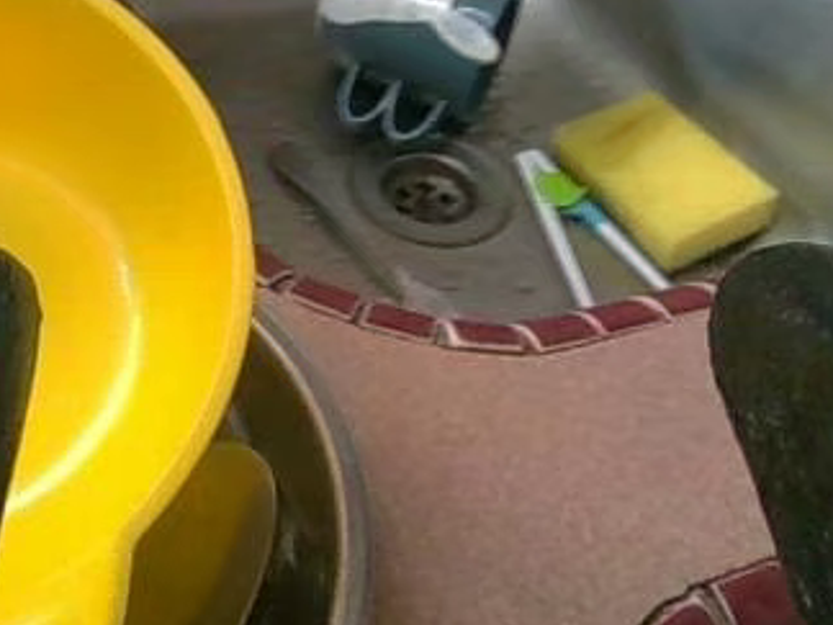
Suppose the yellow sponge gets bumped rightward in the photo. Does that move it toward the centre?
no
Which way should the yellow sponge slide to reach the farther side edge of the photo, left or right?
left
